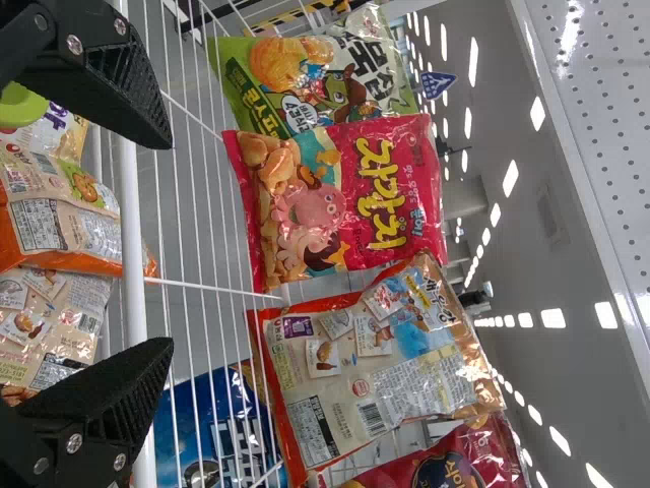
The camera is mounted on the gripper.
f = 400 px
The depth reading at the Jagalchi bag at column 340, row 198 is 16.6 inches.
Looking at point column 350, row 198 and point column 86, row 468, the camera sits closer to point column 86, row 468.
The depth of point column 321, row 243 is 16.4 inches.
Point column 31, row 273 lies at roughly 15.7 inches from the camera.
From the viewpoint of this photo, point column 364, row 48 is 18.8 inches away.
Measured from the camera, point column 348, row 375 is 14.7 inches away.
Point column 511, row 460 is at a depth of 14.8 inches.
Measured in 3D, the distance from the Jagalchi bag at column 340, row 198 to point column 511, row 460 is 11.9 inches.
